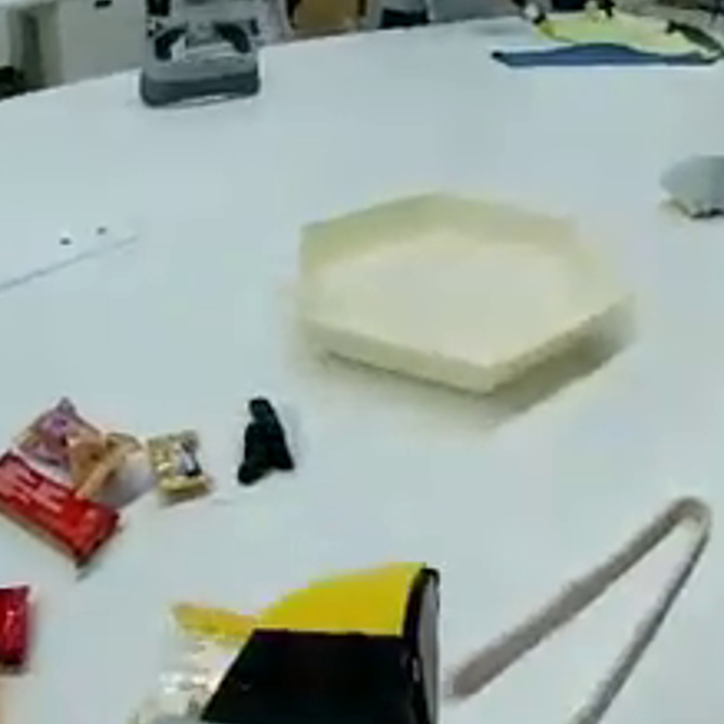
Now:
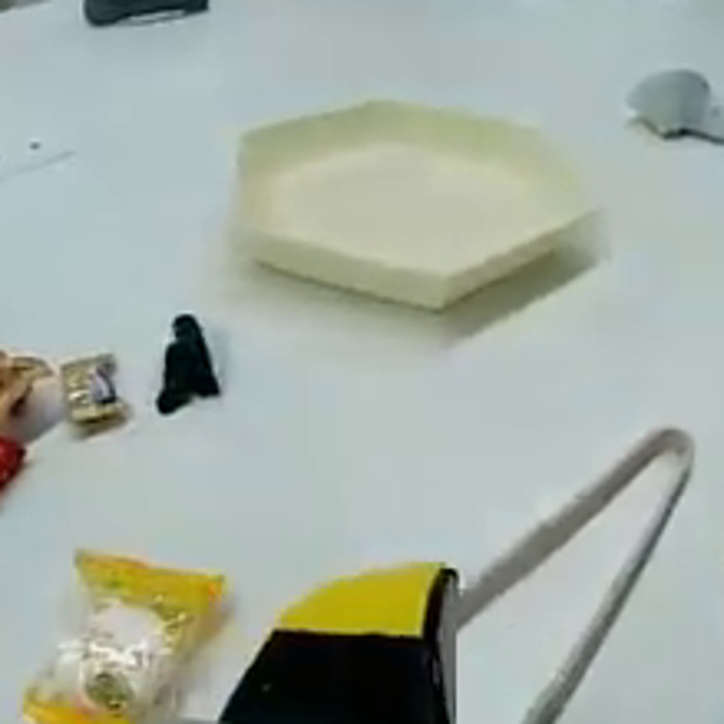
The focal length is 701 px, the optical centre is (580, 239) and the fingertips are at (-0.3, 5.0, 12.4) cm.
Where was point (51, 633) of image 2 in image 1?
[152, 669]
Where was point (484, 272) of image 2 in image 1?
[527, 359]
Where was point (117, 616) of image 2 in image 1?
[212, 655]
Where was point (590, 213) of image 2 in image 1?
[623, 299]
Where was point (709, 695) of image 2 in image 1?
out of view
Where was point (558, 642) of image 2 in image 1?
[586, 679]
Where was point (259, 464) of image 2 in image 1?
[332, 530]
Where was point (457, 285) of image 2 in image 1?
[504, 371]
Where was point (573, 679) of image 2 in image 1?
[599, 709]
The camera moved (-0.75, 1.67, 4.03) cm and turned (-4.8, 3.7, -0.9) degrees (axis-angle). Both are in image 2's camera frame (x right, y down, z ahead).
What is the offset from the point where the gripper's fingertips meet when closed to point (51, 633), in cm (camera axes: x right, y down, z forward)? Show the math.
In image 1: (152, 669)
Lens distortion: too large to triangulate
Estimated depth ≈ 14.4 cm
Right of the camera ≈ -16.4 cm
Down from the camera ≈ 12.2 cm
Offset = (right, down, depth) - fingertips = (-16.4, 12.2, 14.4) - (-0.3, 5.0, 12.4) = (-16.1, 7.2, 2.0) cm
Between the fingers? no
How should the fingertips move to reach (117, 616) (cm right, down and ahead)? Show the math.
In image 1: (212, 655)
Lens distortion: too large to triangulate
Estimated depth ≈ 14.3 cm
Right of the camera ≈ -13.0 cm
Down from the camera ≈ 10.6 cm
Offset = (right, down, depth) - fingertips = (-13.0, 10.6, 14.3) - (-0.3, 5.0, 12.4) = (-12.7, 5.6, 1.9) cm
Between the fingers? no
